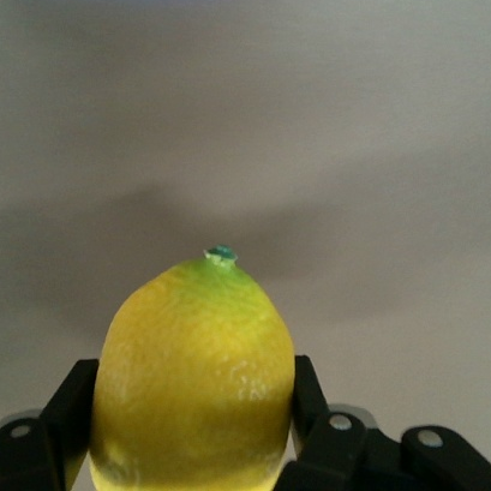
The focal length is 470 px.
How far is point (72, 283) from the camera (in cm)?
22.9
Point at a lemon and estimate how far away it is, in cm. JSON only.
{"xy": [192, 395], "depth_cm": 12.2}
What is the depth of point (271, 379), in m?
0.132
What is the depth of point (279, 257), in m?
0.221
